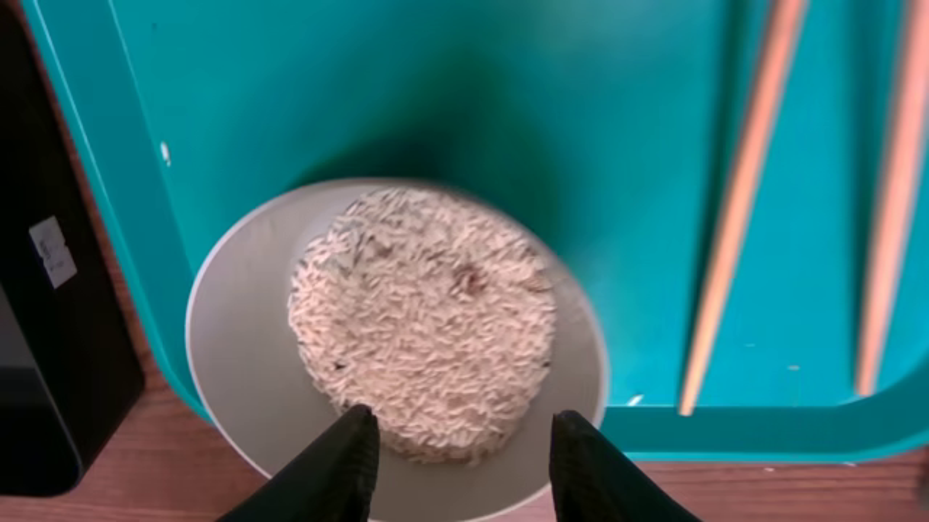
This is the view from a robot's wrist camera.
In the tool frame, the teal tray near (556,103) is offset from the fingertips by 28 millimeters to the right, 53 millimeters up and 79 millimeters forward.
